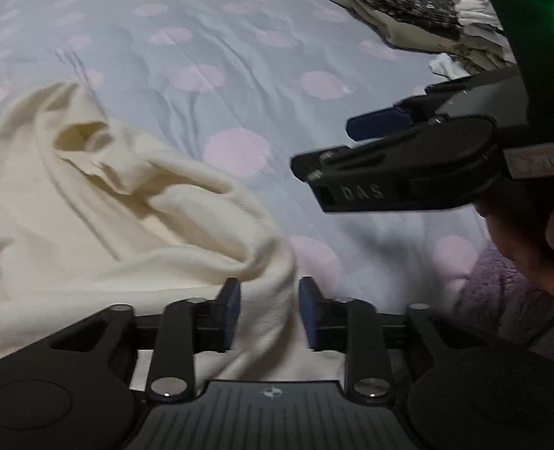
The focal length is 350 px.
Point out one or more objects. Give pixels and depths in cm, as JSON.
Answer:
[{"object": "cream knit garment", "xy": [84, 196], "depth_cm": 25.0}]

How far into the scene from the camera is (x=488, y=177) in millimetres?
112

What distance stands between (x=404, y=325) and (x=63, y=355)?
88mm

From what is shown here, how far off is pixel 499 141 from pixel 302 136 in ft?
0.95

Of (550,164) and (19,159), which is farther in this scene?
(19,159)

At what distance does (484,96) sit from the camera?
137 millimetres

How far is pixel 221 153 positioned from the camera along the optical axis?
35.4 cm

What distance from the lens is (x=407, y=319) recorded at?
0.298 feet

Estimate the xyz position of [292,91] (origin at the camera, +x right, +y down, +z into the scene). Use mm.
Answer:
(20, -175, 432)

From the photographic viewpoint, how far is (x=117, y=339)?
76 millimetres

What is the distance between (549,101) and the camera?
80 mm

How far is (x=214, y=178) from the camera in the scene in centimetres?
23.7

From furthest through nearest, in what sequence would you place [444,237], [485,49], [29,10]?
[29,10], [485,49], [444,237]

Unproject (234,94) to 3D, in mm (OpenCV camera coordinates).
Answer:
(-54, -164, 413)

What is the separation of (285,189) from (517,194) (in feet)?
0.76

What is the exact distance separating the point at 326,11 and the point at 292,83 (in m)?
0.31

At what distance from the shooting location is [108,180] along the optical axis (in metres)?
0.24

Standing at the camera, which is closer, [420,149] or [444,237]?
[420,149]
